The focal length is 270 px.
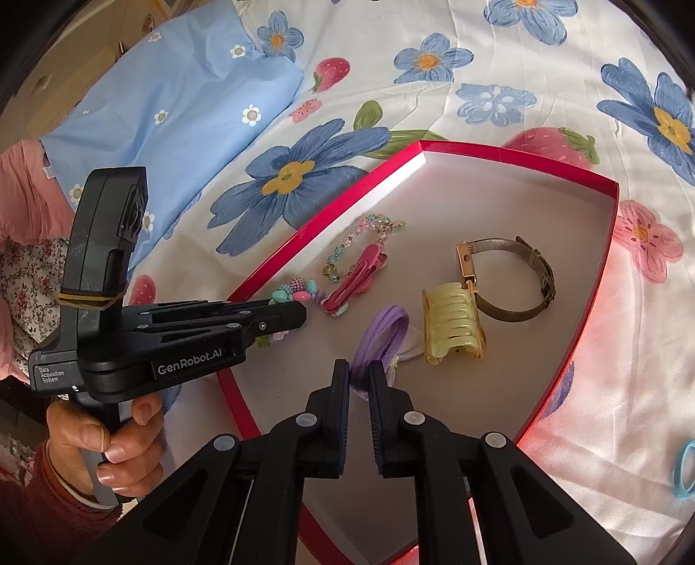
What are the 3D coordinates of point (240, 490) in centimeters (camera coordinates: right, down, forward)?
(-3.2, 5.5, 5.6)

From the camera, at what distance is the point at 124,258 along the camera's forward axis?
0.10 meters

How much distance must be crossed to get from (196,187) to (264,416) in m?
0.50

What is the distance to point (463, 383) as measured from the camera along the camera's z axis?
0.12 m

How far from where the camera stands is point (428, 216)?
20.6 cm

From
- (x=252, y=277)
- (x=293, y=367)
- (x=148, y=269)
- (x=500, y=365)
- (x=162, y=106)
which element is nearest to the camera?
(x=500, y=365)

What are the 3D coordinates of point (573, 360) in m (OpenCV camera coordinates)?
(0.114, 0.033, 0.100)

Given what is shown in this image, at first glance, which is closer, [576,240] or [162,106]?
[576,240]

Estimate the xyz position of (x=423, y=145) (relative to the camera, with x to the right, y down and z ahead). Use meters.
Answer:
(0.077, -0.165, 0.249)

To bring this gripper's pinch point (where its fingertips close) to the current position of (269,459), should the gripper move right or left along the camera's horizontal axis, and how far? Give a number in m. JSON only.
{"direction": "left", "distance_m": 0.022}

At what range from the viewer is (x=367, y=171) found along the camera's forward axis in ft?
0.90

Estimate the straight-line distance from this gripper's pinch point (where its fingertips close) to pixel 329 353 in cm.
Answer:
4.1

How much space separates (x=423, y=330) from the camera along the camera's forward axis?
149 millimetres

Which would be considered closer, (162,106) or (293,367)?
(293,367)

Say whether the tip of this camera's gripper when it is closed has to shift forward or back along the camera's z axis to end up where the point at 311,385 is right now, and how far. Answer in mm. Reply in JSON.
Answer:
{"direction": "forward", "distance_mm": 28}

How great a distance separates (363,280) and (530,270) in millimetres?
112

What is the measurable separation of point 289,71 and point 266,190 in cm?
40.6

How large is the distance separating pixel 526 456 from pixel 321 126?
48.5 cm

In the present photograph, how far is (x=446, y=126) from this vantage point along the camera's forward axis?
27.6 cm

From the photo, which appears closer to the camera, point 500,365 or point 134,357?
point 134,357

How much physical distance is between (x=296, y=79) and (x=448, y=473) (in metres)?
0.72

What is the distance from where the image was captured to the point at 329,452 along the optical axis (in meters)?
0.07

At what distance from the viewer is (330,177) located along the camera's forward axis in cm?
28.7

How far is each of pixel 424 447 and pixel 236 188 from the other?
1.467 feet

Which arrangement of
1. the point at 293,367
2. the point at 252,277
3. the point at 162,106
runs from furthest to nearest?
1. the point at 162,106
2. the point at 252,277
3. the point at 293,367

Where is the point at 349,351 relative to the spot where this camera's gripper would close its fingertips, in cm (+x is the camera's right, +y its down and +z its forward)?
(-0.3, -0.4, 3.2)

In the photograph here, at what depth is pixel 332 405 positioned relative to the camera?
3.36 inches
